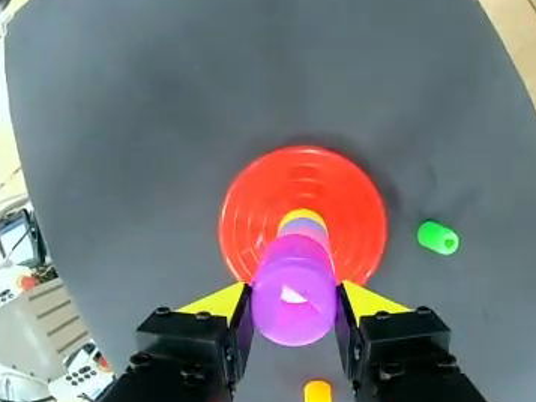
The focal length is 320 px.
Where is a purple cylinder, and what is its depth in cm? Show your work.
Position in the image: (295, 282)
Opposite edges: (252, 290), (335, 290)
Size in pixels = 335 - 252 = 83 px
Physical size ≈ 2.7 cm
Depth = focal length · physical size / size in pixels = 320 · 2.7 / 83 = 10.4 cm
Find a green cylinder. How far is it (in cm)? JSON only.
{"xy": [437, 237], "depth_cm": 28.9}
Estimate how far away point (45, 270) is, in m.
0.722
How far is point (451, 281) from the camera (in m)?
0.331
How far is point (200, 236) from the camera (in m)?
0.328
